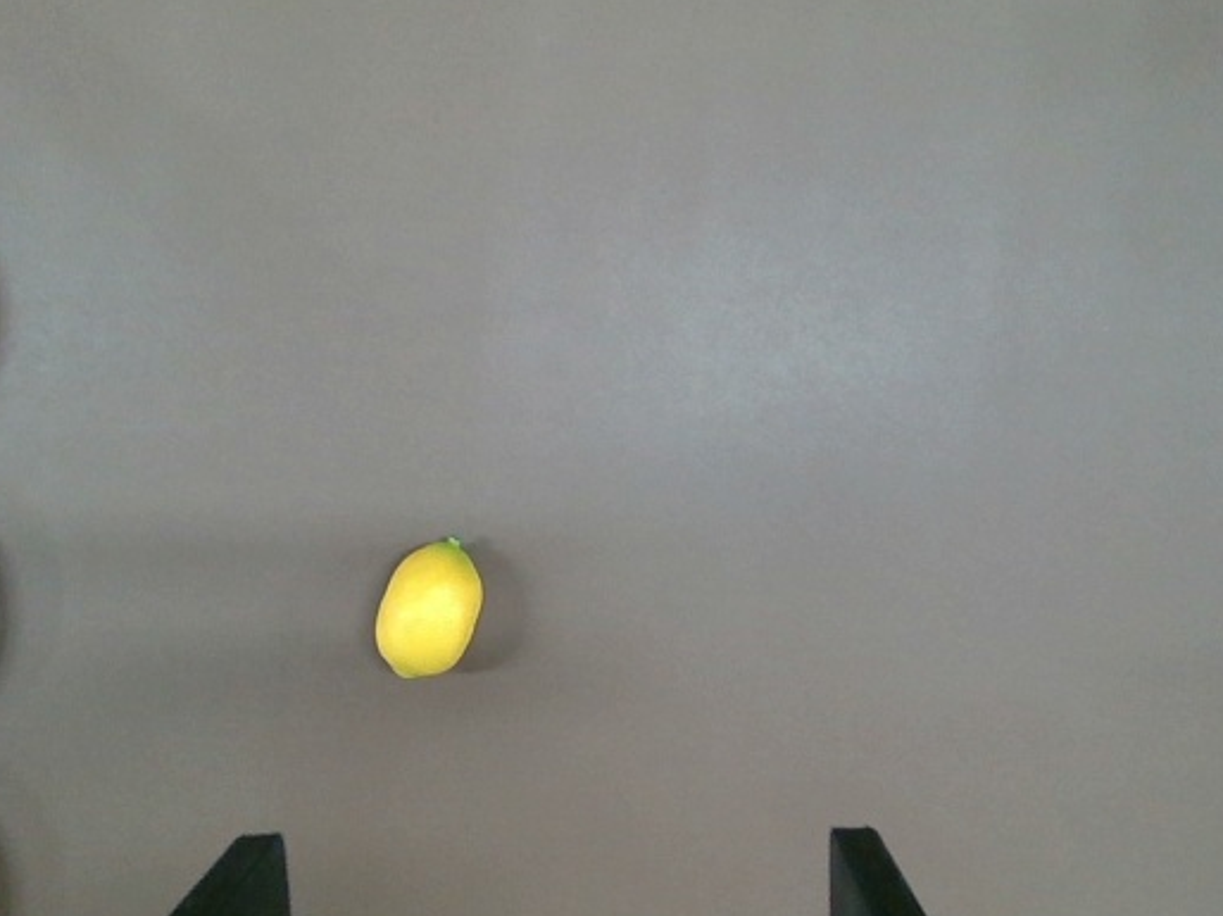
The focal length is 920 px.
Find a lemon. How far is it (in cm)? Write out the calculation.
Position in the image: (434, 598)
Edges: (407, 675), (453, 538)
Apparent span = √((453 − 407)² + (675 − 538)²) = 145 px
Real span ≈ 9.0 cm
Distance = focal length × real span / apparent span = 920 × 9.0 / 145 = 57.1 cm
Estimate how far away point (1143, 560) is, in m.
0.623
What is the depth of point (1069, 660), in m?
0.629
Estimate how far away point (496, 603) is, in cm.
62.1
